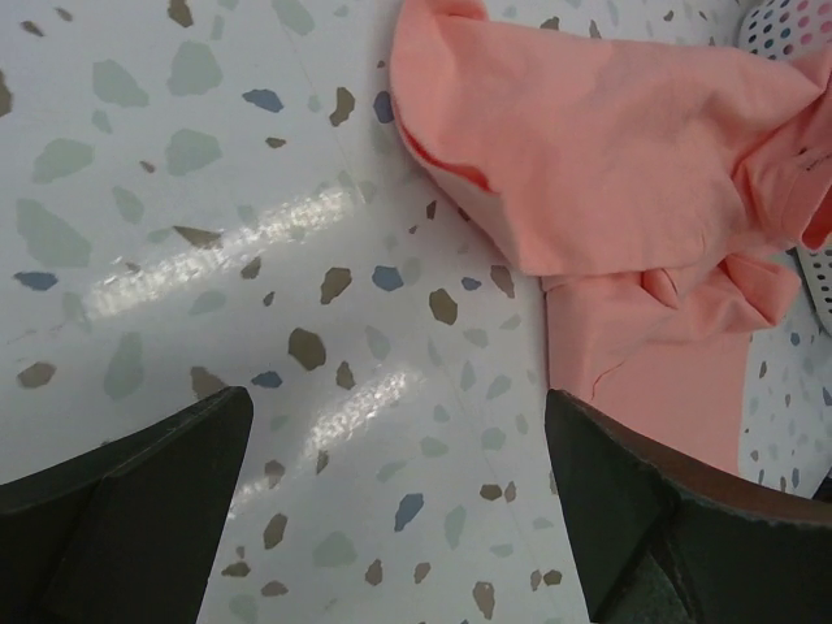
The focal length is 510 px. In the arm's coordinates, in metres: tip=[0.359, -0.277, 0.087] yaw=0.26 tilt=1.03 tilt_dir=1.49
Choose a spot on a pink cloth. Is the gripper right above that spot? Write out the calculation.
Pink cloth: pixel (640, 174)
Going straight down, the gripper lands at: (316, 389)
Gap right in the image ≈ 0.146 m
Gap up in the image ≈ 0.105 m
Image right, in the arm's axes = (cos(yaw), sin(yaw)) = (cos(0.26), sin(0.26)) = (0.966, 0.257)
Image up, in the arm's axes = (-sin(yaw), cos(yaw)) = (-0.257, 0.966)
Move = gap right * image right + gap up * image up = 0.146 * (0.966, 0.257) + 0.105 * (-0.257, 0.966) = (0.114, 0.139) m
Target = tip + move = (0.359, -0.277) + (0.114, 0.139) = (0.473, -0.138) m
Distance to move = sqrt(0.114^2 + 0.139^2) = 0.180 m
Lined up (within 0.02 m)? 0.180 >= 0.02, so no
